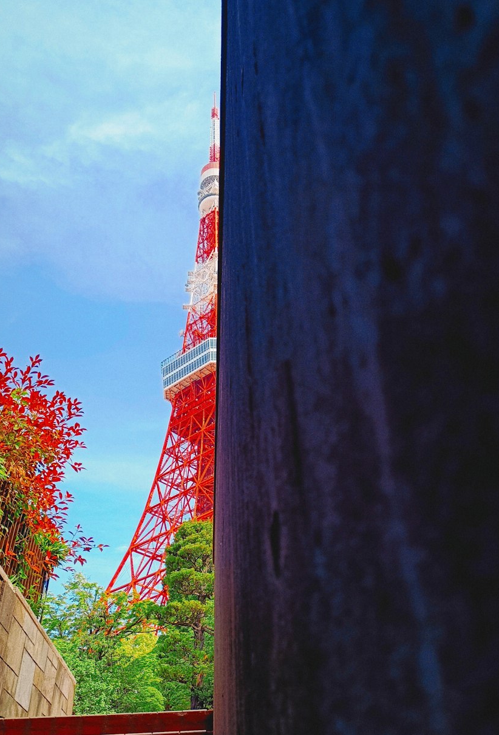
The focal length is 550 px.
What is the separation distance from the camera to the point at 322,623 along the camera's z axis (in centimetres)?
33

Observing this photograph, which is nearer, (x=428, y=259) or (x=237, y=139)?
(x=428, y=259)

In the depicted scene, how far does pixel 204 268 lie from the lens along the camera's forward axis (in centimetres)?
3484

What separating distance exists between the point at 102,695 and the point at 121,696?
0.77m

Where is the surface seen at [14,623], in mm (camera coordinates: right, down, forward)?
(-2170, 2366, 5037)

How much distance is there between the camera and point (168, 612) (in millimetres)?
14392

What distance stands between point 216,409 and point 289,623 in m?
2.00

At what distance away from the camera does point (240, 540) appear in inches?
33.6

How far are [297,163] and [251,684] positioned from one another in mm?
592

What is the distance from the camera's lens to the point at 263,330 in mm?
604

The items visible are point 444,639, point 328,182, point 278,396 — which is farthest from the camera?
point 278,396

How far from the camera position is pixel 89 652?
9.96 m

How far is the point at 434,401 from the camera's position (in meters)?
0.23

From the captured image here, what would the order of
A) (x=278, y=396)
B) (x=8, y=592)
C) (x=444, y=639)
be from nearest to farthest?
(x=444, y=639) < (x=278, y=396) < (x=8, y=592)

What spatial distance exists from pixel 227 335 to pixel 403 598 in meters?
1.10

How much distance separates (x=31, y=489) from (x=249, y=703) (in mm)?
5707

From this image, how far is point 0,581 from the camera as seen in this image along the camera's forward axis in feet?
15.5

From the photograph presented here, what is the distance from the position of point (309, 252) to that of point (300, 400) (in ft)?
0.34

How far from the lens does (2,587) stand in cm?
475

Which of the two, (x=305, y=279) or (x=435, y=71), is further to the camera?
(x=305, y=279)

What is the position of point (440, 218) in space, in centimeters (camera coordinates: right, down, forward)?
(8, -6, 24)

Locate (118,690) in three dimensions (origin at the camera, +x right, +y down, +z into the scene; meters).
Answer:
(-2.37, 5.81, 9.87)

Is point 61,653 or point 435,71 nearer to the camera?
point 435,71
